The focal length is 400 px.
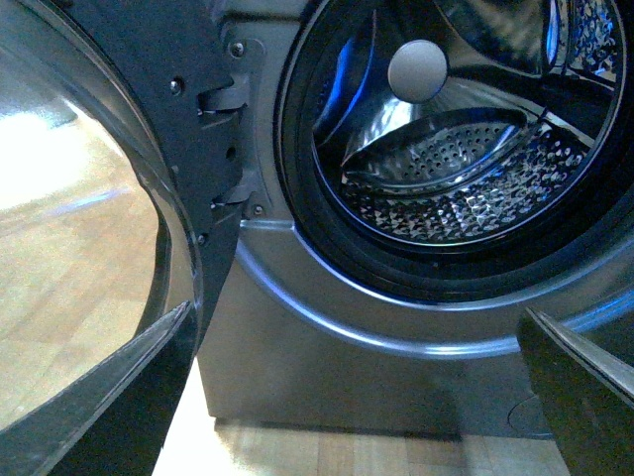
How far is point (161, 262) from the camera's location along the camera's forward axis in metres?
0.269

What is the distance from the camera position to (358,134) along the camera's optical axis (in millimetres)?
800

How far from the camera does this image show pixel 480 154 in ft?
2.539

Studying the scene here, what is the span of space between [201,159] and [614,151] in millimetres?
406

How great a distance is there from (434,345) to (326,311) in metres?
0.145

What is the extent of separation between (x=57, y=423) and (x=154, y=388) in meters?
0.019

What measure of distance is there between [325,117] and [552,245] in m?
0.486

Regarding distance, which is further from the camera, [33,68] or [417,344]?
[417,344]

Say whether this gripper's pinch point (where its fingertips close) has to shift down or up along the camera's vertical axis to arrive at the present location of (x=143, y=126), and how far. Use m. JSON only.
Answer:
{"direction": "up", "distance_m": 0.086}

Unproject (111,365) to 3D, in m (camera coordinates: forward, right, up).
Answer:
(0.074, -0.039, -0.023)

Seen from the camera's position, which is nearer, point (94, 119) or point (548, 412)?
point (548, 412)

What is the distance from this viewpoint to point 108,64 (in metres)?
0.204

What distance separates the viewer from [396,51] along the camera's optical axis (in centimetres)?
70.4

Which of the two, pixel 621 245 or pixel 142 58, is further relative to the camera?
pixel 621 245

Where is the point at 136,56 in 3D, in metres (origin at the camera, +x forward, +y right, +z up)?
(0.219, -0.101, 0.105)

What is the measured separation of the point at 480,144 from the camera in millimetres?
776

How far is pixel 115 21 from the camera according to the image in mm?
203

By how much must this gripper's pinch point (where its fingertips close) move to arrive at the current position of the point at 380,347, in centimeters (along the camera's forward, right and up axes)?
(39.1, 7.0, -11.1)

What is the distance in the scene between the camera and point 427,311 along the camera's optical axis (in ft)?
1.542

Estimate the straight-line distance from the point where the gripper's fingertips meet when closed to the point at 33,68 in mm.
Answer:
159

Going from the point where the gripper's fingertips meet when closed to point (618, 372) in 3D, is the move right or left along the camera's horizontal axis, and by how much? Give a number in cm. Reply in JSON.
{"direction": "right", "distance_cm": 4.6}

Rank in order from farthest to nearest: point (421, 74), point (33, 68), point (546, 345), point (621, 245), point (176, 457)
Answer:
point (421, 74)
point (176, 457)
point (621, 245)
point (33, 68)
point (546, 345)

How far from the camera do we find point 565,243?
0.435 m

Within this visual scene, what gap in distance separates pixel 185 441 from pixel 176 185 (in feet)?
1.591

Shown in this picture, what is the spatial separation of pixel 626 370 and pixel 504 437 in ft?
2.144

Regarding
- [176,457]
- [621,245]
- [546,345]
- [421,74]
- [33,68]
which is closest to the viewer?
[546,345]

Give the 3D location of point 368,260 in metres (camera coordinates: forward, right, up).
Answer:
(0.458, 0.059, -0.019)
